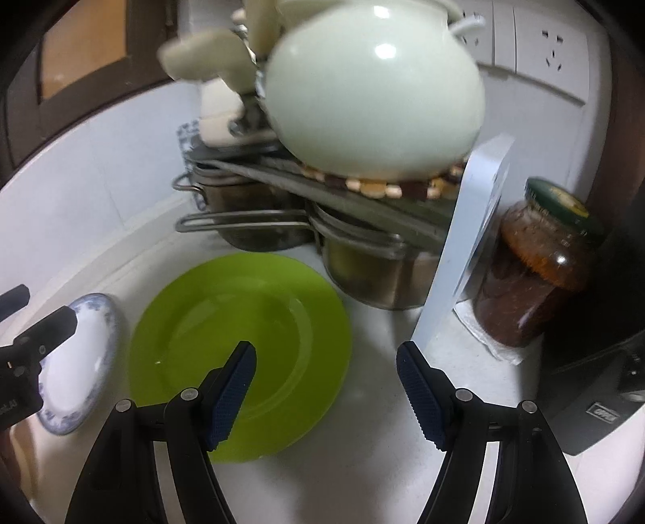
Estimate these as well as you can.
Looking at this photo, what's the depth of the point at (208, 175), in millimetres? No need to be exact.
241
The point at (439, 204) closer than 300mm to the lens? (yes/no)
yes
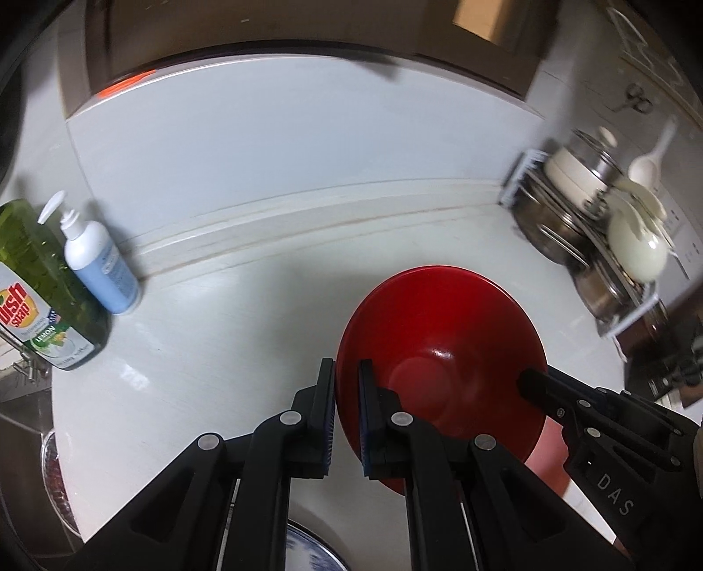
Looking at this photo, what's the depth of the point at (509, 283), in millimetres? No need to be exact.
383
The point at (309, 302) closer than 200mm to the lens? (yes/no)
no
